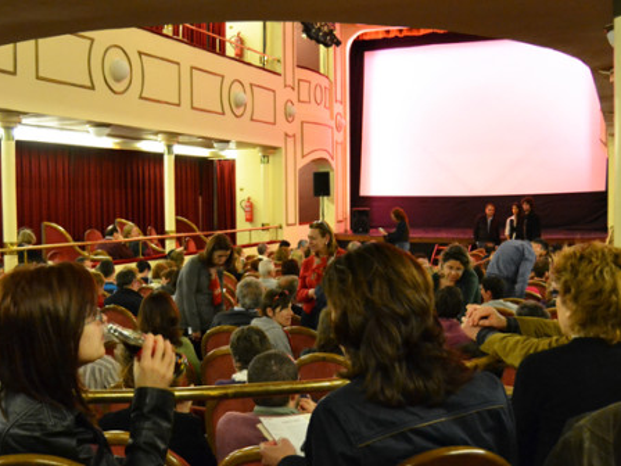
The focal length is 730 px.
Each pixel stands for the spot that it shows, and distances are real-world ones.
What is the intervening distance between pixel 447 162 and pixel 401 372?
1612 cm

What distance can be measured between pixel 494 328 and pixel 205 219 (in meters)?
14.8

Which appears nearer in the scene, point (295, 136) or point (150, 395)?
point (150, 395)

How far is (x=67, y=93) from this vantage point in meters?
8.71

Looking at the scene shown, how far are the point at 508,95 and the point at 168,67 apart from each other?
8.63 meters

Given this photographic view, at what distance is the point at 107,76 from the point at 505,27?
20.0 feet

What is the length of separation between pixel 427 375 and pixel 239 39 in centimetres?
1379

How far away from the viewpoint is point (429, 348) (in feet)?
4.53

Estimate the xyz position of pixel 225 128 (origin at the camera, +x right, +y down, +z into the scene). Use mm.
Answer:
(-1449, -1777, 12403)

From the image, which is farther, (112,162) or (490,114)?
(490,114)

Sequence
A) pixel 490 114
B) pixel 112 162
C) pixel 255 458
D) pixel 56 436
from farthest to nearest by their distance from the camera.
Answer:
pixel 490 114 → pixel 112 162 → pixel 255 458 → pixel 56 436

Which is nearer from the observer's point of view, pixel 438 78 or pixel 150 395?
pixel 150 395

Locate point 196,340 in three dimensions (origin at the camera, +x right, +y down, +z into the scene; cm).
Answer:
(-76, 71, 485)

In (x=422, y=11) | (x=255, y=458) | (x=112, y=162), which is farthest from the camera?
(x=112, y=162)

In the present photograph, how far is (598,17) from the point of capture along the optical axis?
4.33 metres

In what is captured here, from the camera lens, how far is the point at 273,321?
3.84 meters

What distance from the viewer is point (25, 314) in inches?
53.2

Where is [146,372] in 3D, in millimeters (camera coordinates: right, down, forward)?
(-330, 280, 1463)

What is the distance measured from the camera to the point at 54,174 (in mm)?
12690

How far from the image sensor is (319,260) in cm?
511

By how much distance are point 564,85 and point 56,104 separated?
11330 mm

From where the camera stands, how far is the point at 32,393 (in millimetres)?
1353

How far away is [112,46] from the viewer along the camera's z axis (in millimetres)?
9427
